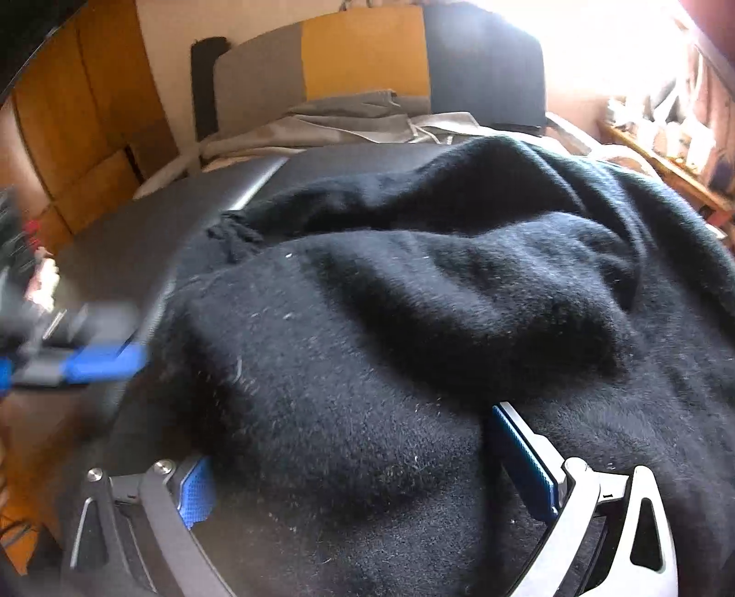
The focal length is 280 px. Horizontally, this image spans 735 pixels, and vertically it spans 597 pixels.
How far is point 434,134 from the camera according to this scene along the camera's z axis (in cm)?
49.1

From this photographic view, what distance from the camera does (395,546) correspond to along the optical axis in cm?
7.3

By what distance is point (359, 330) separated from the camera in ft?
0.323

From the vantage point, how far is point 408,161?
24.7 centimetres

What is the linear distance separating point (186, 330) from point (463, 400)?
0.102m

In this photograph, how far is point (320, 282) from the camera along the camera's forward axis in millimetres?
103

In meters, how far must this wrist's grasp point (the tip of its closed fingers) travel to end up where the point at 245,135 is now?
0.816

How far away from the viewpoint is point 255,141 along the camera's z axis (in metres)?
0.597

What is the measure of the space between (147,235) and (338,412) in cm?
30.5

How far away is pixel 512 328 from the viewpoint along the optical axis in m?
0.088

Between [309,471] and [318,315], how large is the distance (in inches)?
2.04

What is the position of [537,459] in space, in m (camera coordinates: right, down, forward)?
(0.053, 0.041, 0.069)

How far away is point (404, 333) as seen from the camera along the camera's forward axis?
9.5cm

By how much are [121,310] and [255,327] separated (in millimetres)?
173

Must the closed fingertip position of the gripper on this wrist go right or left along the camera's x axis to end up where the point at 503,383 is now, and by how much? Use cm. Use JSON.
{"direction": "right", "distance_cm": 5.0}

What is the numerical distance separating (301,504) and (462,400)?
6.7 centimetres

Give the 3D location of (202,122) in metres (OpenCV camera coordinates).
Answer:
(-0.648, -0.800, 0.787)

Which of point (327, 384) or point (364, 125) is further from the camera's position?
point (364, 125)

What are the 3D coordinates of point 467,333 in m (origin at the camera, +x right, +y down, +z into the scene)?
(0.033, 0.003, 0.089)

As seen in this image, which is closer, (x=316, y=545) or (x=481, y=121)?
(x=316, y=545)

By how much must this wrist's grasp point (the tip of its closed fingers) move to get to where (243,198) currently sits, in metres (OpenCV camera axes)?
(-0.117, -0.156, 0.107)

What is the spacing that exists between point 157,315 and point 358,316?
0.148 metres

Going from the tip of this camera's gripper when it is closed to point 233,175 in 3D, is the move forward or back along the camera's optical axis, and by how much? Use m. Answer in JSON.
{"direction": "forward", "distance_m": 0.161}

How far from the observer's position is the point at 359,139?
0.534 meters
